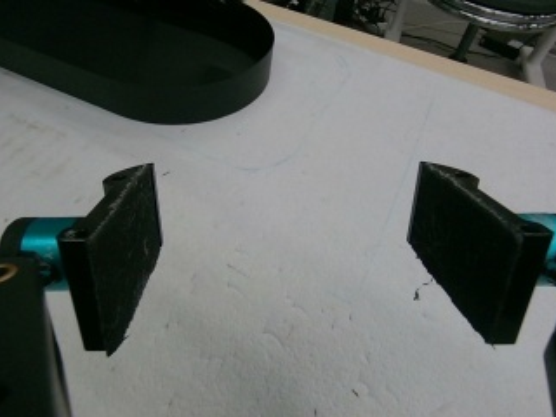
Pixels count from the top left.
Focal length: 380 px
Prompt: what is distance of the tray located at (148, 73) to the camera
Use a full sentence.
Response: The tray located at (148, 73) appears at a camera distance of 0.297 metres.

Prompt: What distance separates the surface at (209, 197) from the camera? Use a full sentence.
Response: The surface at (209, 197) appears at a camera distance of 0.224 metres.

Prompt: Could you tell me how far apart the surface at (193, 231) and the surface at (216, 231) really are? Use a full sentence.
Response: The distance of the surface at (193, 231) from the surface at (216, 231) is about 0.012 metres.

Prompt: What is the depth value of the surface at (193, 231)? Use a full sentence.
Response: The distance from the camera to the surface at (193, 231) is 0.206 metres.

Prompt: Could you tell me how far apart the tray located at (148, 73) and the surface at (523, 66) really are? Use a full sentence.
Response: A straight line from the tray located at (148, 73) to the surface at (523, 66) would be 1.783 metres long.

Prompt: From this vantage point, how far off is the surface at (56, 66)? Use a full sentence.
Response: In this image, the depth of the surface at (56, 66) is roughly 0.253 metres.

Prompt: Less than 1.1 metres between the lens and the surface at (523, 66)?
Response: no

